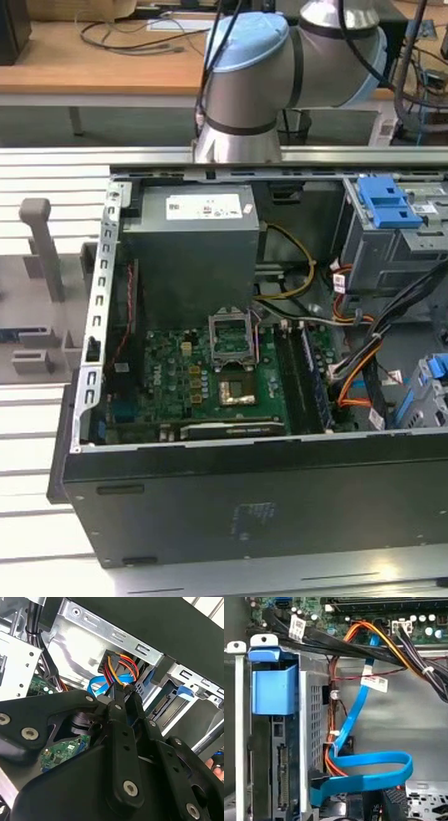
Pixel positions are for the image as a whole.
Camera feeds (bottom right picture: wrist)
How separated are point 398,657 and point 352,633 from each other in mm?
50

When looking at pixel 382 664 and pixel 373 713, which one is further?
pixel 373 713

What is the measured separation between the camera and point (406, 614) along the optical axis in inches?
11.92

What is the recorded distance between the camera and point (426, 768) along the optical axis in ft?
1.09

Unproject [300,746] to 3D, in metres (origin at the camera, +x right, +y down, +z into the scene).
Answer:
(-0.022, 0.023, 0.201)

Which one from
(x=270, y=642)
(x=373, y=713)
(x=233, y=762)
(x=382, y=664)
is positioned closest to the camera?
(x=270, y=642)

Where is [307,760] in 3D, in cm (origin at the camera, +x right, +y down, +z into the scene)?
(-1.8, 3.2, 20.6)

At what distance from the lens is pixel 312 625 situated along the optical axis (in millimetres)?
325

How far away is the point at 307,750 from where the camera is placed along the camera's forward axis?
8.08 inches

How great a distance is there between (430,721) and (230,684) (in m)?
0.21

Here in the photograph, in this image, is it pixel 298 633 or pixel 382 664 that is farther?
pixel 382 664

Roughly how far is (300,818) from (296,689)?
7.9cm

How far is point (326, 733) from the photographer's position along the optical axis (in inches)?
10.26

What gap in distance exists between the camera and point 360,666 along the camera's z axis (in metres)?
0.32

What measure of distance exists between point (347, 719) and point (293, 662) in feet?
0.29

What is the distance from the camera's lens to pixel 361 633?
0.30 meters

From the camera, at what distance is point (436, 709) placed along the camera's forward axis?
1.073ft

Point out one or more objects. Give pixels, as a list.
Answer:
- cables [367, 766]
